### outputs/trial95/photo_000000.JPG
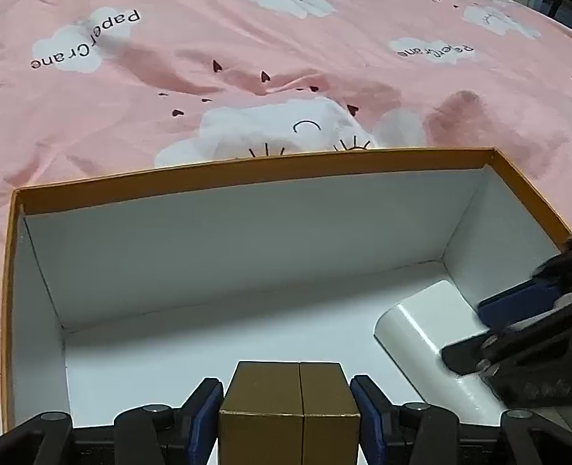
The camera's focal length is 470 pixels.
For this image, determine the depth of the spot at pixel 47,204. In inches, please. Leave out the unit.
8.3
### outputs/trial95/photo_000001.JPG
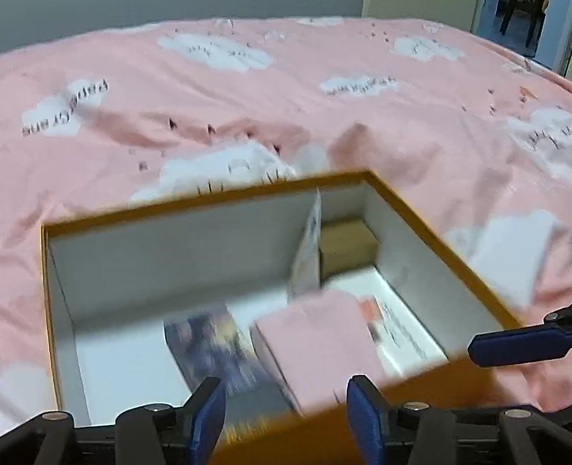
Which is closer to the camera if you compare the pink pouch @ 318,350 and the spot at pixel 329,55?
pink pouch @ 318,350
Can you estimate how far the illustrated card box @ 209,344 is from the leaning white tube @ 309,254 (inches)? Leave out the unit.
4.4
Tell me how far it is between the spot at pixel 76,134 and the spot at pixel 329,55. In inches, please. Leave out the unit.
24.2
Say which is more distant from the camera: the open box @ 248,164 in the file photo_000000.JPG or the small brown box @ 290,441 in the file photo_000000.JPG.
open box
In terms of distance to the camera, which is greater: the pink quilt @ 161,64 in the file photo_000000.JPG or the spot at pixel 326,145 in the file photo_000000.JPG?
pink quilt @ 161,64 in the file photo_000000.JPG
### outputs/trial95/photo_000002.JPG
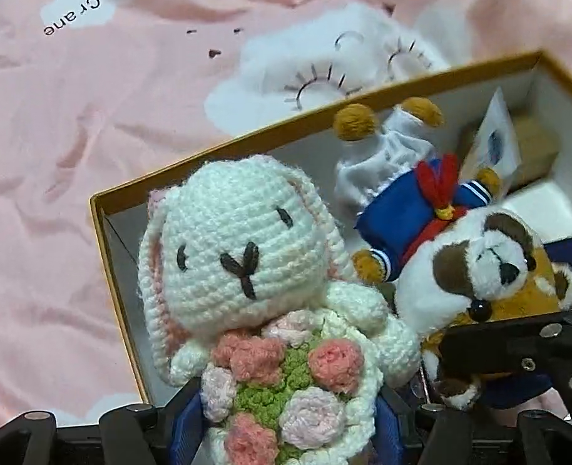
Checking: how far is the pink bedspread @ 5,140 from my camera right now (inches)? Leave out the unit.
15.4
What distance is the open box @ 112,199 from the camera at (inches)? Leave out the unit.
8.8
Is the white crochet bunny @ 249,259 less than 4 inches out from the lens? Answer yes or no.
no
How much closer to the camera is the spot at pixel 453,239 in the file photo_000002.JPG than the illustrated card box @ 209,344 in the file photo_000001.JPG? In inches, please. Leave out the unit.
8.1
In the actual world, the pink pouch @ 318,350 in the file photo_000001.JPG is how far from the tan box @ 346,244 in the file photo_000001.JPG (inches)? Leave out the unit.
4.7
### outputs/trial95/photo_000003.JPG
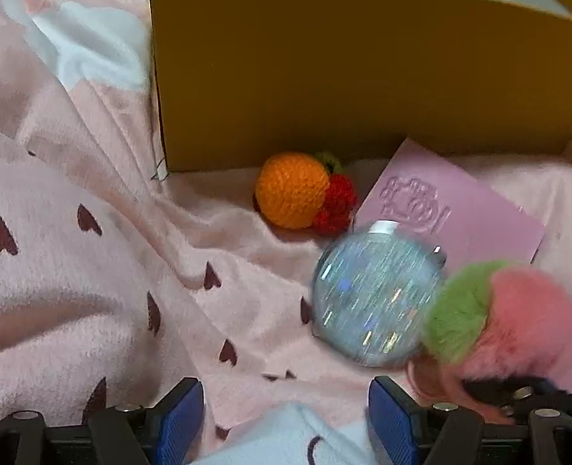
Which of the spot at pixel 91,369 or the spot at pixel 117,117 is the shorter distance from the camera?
spot at pixel 91,369
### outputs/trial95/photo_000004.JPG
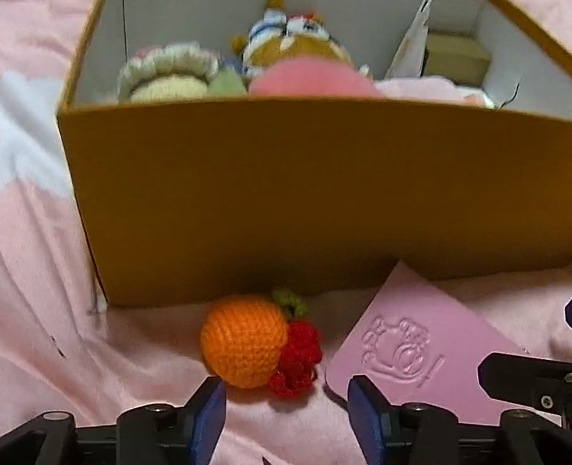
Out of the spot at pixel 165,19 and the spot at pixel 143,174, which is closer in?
spot at pixel 143,174
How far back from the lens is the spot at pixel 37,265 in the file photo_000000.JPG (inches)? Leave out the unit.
9.0
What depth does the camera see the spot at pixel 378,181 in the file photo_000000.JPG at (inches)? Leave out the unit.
11.1
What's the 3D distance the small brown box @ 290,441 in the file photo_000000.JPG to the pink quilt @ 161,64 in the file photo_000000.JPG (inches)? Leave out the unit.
19.9
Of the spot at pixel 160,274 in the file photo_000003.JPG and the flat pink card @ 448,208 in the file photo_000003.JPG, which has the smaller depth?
spot at pixel 160,274 in the file photo_000003.JPG
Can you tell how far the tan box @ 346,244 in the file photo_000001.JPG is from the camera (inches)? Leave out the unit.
17.0
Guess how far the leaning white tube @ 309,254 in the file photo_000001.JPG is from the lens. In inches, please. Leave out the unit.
15.4
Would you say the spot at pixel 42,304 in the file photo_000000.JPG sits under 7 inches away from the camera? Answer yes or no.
no
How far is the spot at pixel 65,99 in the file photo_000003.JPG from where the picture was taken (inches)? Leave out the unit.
8.6
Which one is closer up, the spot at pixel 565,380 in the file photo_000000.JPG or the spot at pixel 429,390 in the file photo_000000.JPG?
spot at pixel 565,380 in the file photo_000000.JPG
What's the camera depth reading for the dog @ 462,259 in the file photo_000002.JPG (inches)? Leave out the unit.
6.0
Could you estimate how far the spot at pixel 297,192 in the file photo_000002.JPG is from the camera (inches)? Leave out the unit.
5.8
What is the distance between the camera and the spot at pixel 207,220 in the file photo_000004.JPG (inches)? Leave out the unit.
7.4
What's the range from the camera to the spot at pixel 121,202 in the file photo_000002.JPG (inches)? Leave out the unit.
8.9
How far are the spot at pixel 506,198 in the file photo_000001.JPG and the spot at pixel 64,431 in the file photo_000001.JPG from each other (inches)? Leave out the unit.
19.6
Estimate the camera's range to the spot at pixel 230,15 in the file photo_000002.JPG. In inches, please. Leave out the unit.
18.6
